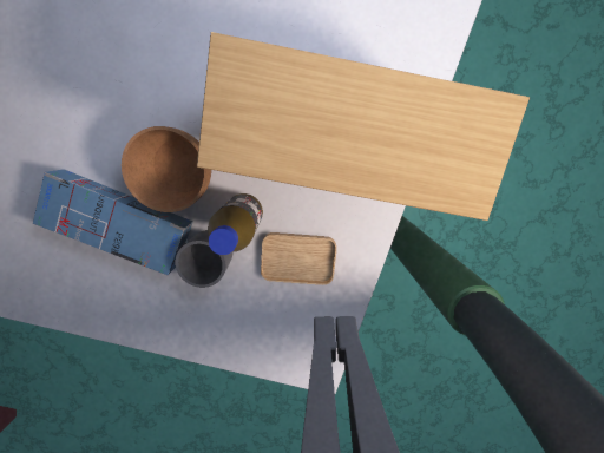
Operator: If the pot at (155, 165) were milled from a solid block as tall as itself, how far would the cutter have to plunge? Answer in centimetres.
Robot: 5.9 centimeters
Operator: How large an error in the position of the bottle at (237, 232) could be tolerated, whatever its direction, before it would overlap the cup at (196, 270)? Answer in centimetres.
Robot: 2.1 centimeters
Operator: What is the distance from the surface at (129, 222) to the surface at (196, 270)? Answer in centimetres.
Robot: 11.6 centimeters
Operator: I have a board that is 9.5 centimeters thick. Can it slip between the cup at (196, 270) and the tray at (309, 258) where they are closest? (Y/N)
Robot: N
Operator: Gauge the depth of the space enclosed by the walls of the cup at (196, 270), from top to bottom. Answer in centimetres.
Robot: 5.5 centimeters
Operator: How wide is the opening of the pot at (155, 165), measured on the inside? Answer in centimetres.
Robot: 10.1 centimeters
